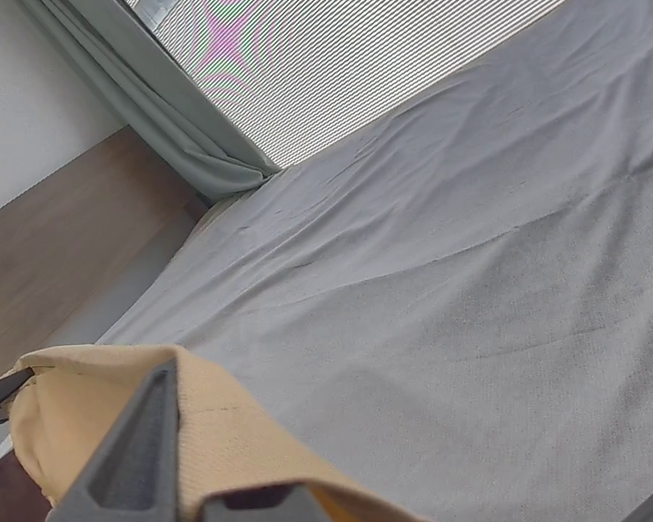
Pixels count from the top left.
Find the depth of the point at (323, 189). Use a full sentence.
The point at (323, 189) has a depth from the camera of 872 millimetres.

Find the depth of the point at (336, 142). Use a full sentence.
The range from the camera to the point at (336, 142) is 1116 millimetres.

Camera distance of the point at (47, 200)? Use a full sentence.
Measured from the camera, the point at (47, 200) is 908 millimetres away.

closest to cam between the point at (117, 228) and the point at (349, 267)? Use a full sentence.
In the comparison between the point at (117, 228) and the point at (349, 267), the closer to the camera is the point at (349, 267).

Estimate the camera's range to the point at (429, 195). Use a full sentence.
By my estimate, the point at (429, 195) is 582 millimetres from the camera.

need distance the point at (117, 228) to the point at (429, 195)
Use a full sentence.
The segment joining the point at (117, 228) and the point at (429, 195) has a length of 967 millimetres.

camera to the point at (484, 394) distance pls
Use a full sentence.
Along the camera's viewing axis, the point at (484, 394) is 300 millimetres out.

